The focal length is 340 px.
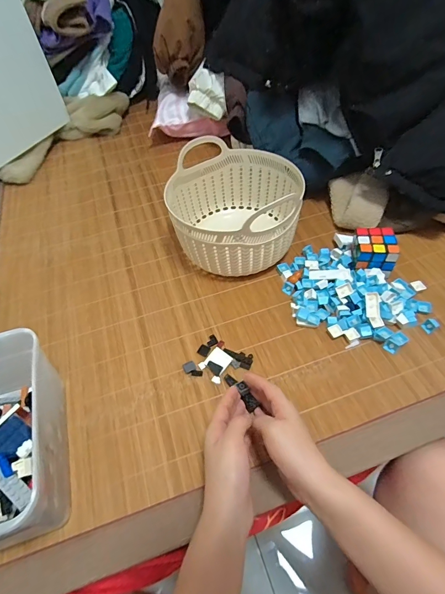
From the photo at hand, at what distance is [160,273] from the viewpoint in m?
0.62

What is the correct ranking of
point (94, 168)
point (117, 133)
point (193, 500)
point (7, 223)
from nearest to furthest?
point (193, 500)
point (7, 223)
point (94, 168)
point (117, 133)

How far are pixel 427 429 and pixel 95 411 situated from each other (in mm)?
438

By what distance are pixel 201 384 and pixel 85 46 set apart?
0.92 meters

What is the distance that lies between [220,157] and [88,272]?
1.070ft

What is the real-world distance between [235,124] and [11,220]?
1.714ft

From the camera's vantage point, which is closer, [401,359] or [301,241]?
[401,359]

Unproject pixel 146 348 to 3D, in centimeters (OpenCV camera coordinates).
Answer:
(-11.8, 8.0, 52.8)

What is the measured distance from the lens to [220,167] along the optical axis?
0.66 meters

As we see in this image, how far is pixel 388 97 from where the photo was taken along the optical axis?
0.55m

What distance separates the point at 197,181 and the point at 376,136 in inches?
12.63

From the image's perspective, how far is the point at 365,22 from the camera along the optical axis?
48.1 centimetres

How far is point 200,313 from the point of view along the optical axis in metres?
0.56

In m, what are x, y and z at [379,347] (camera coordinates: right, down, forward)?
(0.230, 0.073, 0.500)

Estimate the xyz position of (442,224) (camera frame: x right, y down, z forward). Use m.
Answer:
(0.399, -0.132, 0.619)

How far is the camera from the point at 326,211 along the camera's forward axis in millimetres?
694

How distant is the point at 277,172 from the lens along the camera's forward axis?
63.5cm

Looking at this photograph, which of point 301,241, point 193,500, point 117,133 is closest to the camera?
point 193,500

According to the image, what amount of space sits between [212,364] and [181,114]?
2.183 feet

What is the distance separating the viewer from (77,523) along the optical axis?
1.295 feet

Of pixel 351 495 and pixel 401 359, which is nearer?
pixel 351 495

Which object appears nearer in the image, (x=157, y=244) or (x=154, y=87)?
(x=157, y=244)

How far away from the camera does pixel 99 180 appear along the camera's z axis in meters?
0.82
